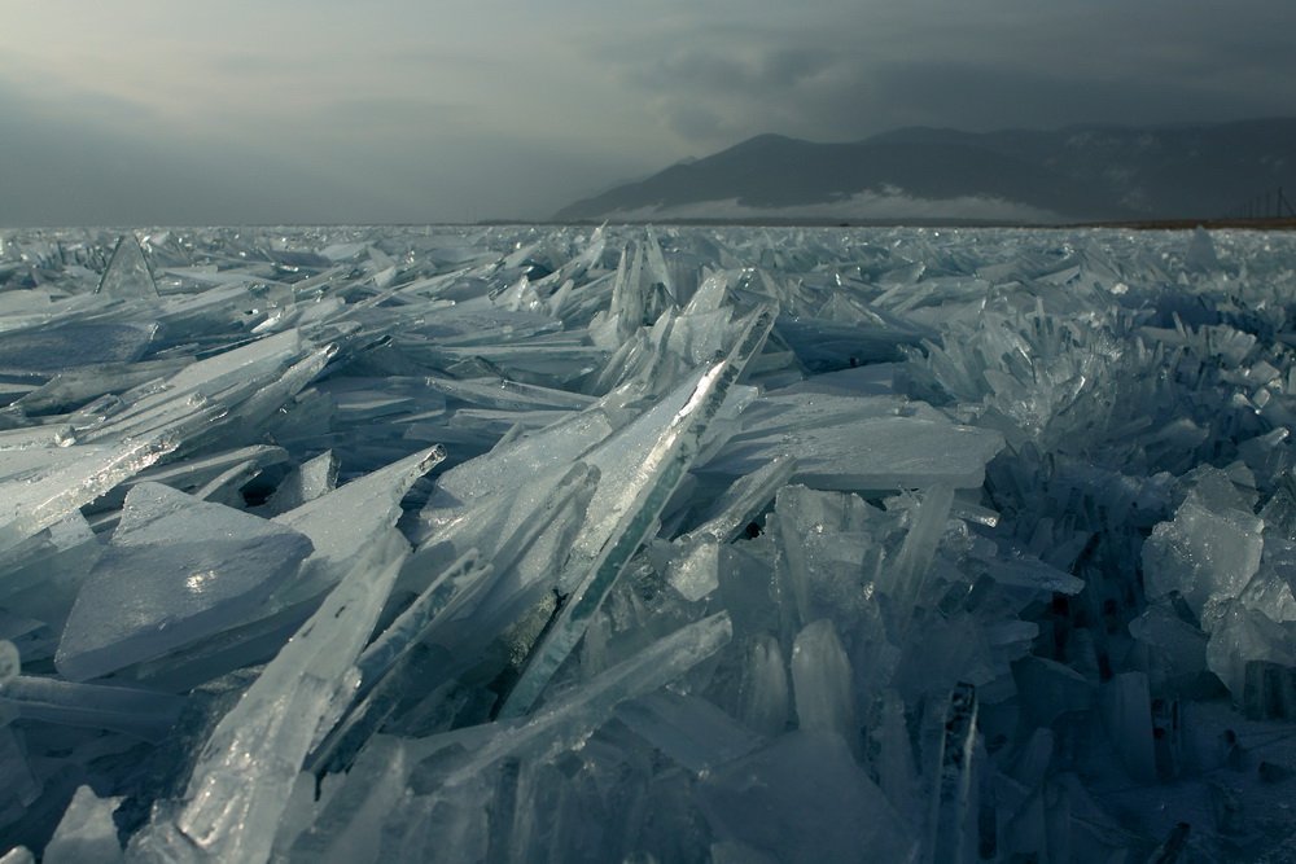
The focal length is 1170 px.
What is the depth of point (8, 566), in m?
1.849
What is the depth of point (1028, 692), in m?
1.945
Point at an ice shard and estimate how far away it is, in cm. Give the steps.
Pixel: (633, 504)
Opposite edges: (504, 714), (761, 310)
Size in the image = sqrt((761 - 504)^2 + (714 - 310)^2) = 479 px
Physical size ≈ 75.0 cm
Depth = focal length * physical size / size in the image = 1170 * 75.0 / 479 = 183.2 cm
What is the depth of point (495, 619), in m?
1.718
